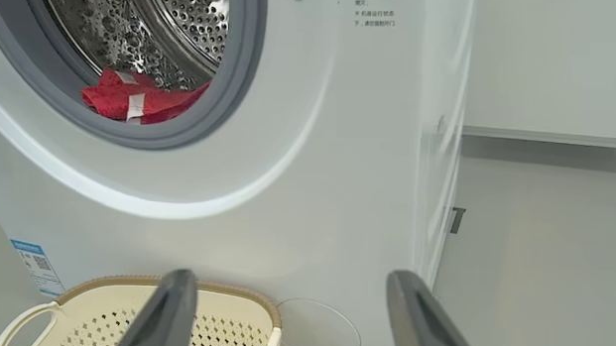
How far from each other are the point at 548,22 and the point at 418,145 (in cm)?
60.9

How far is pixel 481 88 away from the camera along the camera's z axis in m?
0.966

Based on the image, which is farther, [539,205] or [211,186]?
[539,205]

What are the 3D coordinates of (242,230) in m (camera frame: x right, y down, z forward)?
(-0.067, 0.058, 0.498)

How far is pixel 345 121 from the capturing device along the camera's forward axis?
415 mm

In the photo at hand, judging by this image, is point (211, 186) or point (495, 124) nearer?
point (211, 186)

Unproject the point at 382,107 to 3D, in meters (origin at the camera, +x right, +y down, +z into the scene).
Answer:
(0.056, -0.048, 0.401)

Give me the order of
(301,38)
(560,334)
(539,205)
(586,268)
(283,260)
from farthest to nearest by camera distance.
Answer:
(539,205), (586,268), (560,334), (283,260), (301,38)

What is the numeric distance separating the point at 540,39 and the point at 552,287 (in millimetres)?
428

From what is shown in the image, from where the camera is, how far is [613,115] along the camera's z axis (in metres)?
0.911

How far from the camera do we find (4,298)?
767mm

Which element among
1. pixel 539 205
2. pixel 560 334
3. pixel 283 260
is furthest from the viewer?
pixel 539 205

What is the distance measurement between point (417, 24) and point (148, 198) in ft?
1.093

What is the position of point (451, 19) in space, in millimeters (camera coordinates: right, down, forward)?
(124, -130, 472)

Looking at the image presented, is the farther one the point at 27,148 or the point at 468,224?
the point at 468,224

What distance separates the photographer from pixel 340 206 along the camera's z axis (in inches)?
17.75

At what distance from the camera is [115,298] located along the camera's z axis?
0.556 meters

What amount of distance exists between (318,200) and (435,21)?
6.63 inches

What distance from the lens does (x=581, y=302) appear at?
0.676 m

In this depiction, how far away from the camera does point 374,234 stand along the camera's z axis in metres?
0.453

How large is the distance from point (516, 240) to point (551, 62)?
12.41 inches

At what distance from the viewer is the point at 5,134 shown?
56.6 centimetres

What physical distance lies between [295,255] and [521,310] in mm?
370
